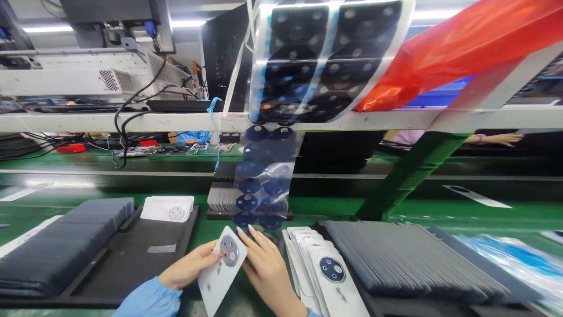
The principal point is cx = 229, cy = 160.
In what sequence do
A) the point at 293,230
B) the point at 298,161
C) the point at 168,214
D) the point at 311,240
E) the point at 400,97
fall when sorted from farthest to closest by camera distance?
the point at 298,161 > the point at 168,214 > the point at 293,230 > the point at 311,240 > the point at 400,97

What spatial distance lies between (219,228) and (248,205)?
0.264 meters

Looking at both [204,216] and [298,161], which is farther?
[298,161]

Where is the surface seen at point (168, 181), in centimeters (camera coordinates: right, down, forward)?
(-36.9, 17.0, 84.9)

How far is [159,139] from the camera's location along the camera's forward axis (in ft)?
5.228

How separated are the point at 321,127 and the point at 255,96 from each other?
0.229 m

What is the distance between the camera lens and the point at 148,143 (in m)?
1.311

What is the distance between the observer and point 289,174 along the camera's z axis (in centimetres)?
31.0

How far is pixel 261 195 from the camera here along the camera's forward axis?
31.5 centimetres

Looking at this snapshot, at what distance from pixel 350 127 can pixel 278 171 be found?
210 millimetres

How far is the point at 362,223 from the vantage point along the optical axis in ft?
1.313

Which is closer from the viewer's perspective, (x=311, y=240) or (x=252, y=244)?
(x=252, y=244)

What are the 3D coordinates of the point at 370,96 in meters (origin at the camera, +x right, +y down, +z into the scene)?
(0.277, -0.166, 0.277)

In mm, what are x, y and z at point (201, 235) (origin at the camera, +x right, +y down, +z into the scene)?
(-88, 313, 442)

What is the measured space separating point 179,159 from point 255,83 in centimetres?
107.2

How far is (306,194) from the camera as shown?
855 mm

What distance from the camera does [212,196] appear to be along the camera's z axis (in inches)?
20.49

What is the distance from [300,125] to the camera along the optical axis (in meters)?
0.321

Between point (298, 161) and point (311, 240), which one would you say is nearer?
point (311, 240)

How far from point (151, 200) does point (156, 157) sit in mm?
715

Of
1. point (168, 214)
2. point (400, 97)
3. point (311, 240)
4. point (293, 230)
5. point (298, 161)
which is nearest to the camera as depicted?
point (400, 97)

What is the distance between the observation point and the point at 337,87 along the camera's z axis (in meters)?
0.154

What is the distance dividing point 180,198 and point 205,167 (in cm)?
77.0
